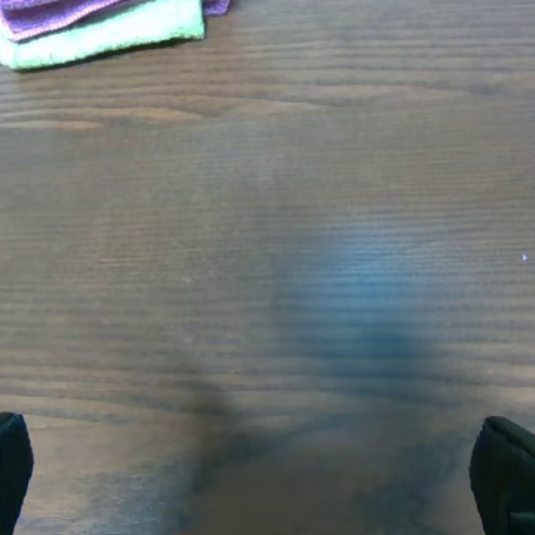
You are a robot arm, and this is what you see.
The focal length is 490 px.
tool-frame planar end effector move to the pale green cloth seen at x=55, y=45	Left: 127 millimetres / up: 65 millimetres
